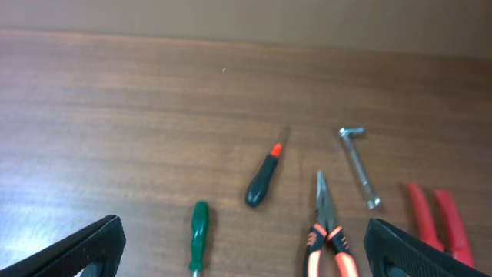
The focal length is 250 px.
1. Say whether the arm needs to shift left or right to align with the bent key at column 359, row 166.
Right, as far as I can tell.
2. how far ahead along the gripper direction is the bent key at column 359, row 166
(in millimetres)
216 mm more.
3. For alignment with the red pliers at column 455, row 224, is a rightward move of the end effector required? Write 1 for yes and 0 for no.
1
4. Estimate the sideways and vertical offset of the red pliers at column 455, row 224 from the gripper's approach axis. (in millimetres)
In the end effector's frame, pointing the fingers straight at the red pliers at column 455, row 224 calls for a shift of 237 mm to the right and 132 mm down.
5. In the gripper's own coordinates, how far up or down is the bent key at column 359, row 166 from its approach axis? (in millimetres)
The up/down offset of the bent key at column 359, row 166 from the tool axis, in the gripper's own frame, is 102 mm down.
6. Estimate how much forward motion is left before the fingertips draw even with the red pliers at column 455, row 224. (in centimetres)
About 14.2 cm, forward only.
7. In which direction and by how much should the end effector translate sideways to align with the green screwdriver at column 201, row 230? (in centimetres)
Roughly 4.6 cm to the left for the green screwdriver at column 201, row 230.
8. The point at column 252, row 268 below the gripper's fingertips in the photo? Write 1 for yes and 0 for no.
1.
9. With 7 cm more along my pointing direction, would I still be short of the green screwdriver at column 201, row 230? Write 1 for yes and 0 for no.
1
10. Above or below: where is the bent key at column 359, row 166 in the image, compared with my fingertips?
In the image, the bent key at column 359, row 166 is above the fingertips.
